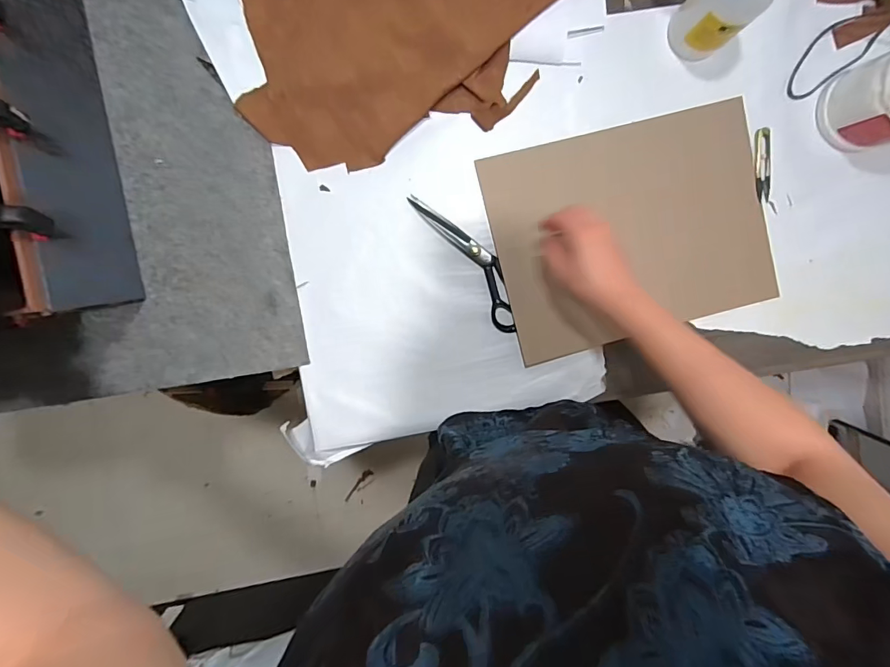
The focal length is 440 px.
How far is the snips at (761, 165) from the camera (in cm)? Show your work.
Edge pixels: (762, 127), (764, 204)
Physical size ≈ 11.5 cm
Size in pixels = sqrt((764 - 762)^2 + (204 - 127)^2) = 77 px
Depth = focal length * physical size / size in pixels = 440 * 11.5 / 77 = 65.7 cm
